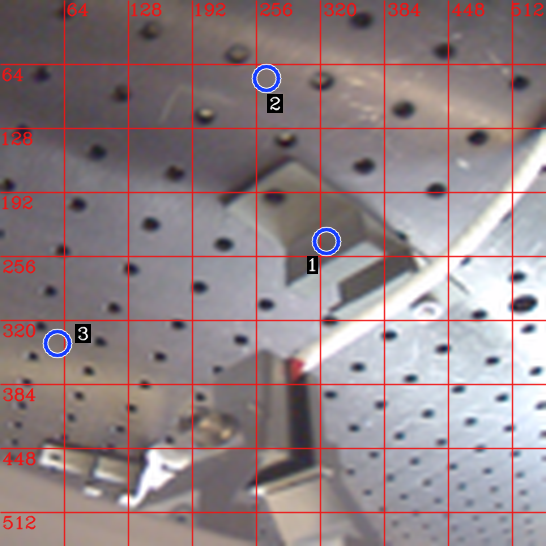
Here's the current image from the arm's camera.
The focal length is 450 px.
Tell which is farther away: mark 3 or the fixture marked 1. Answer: mark 3
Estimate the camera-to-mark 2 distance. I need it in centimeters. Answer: 14.7
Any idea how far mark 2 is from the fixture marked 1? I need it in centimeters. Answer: 6.2
